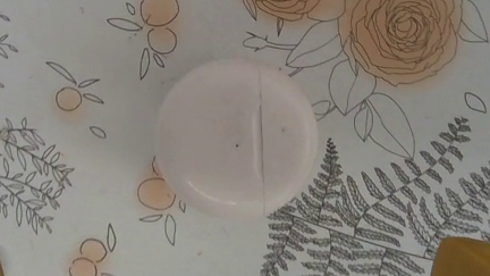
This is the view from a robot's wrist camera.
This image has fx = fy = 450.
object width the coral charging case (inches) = 2
